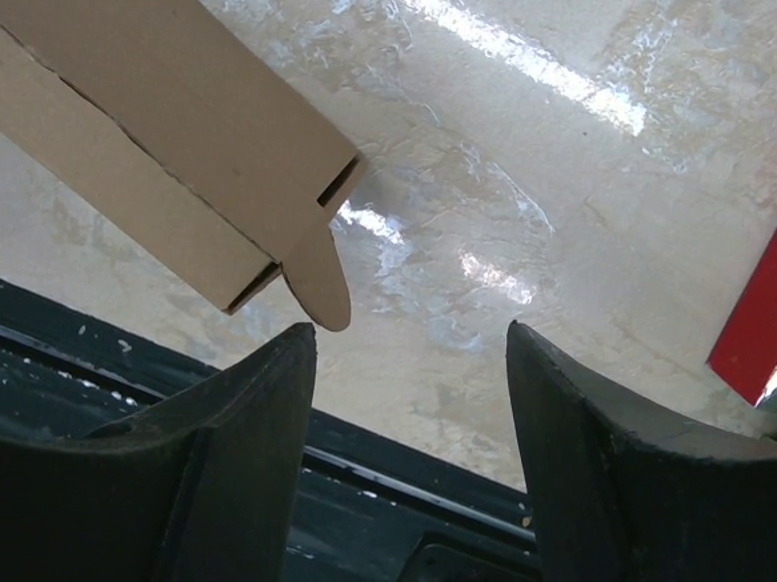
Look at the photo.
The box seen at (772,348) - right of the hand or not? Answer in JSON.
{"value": true}
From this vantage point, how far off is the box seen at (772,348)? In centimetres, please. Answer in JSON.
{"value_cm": 26.2}
